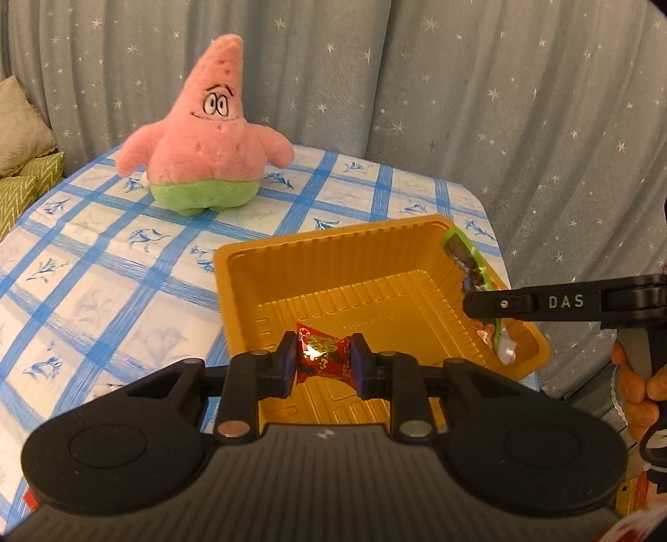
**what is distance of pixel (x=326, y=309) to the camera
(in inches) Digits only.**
12.8

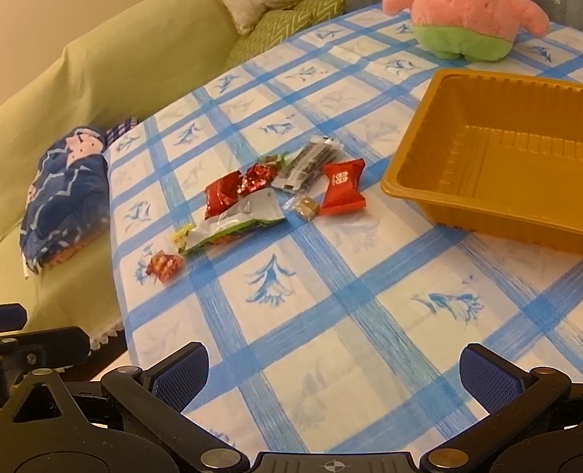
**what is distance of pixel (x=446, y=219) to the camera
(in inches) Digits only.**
13.0

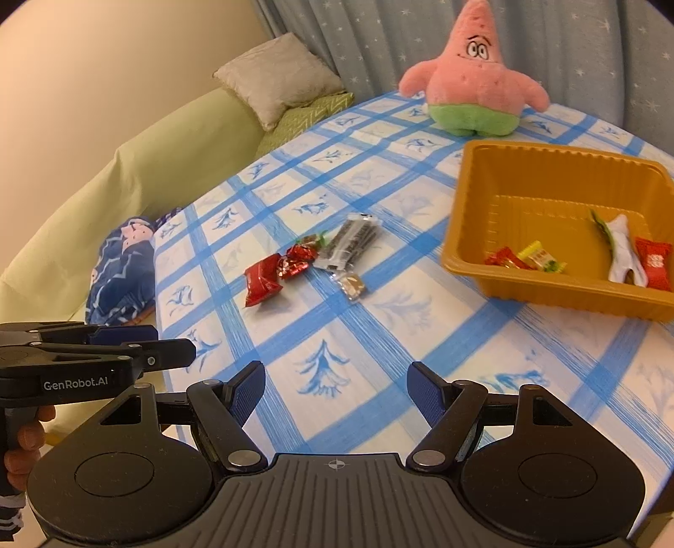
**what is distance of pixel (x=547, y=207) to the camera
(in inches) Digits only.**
12.0

